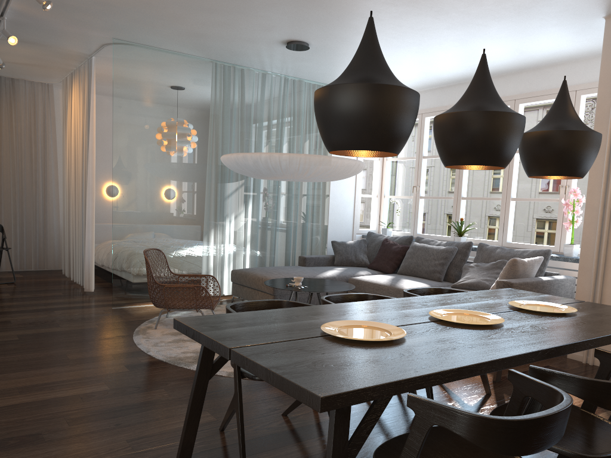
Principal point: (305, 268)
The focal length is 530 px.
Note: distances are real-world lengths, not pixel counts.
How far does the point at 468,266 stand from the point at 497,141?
3.35 metres

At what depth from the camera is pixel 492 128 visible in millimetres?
2277

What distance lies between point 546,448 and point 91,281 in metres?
5.81

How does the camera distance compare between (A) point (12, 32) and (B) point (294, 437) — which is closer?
(B) point (294, 437)

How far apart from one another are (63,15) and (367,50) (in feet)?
12.9

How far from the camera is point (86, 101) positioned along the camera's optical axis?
620 cm

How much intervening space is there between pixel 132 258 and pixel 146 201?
2.09 ft

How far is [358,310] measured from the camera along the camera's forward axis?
2693 millimetres

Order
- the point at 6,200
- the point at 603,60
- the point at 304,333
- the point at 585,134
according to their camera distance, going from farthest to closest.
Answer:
the point at 6,200 → the point at 603,60 → the point at 585,134 → the point at 304,333

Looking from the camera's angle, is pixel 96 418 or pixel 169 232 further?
pixel 169 232

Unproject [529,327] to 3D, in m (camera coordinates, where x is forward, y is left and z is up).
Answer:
(2.48, -1.05, -0.27)

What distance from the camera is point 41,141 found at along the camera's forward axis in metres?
7.74

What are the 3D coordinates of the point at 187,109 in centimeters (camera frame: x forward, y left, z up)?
(587, 132, 177)

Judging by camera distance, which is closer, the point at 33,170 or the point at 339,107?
the point at 339,107

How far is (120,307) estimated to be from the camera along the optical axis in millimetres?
5736

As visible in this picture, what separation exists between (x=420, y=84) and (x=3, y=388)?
5731 millimetres

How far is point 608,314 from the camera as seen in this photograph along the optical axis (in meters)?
2.90

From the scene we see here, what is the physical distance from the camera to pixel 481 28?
4.57 m

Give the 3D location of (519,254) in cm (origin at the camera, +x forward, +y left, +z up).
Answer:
(523, -212, 14)

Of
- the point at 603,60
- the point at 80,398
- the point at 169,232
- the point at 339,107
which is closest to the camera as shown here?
the point at 339,107

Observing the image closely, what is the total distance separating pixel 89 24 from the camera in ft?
16.3

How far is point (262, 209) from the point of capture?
6593 millimetres

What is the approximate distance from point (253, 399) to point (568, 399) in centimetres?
206
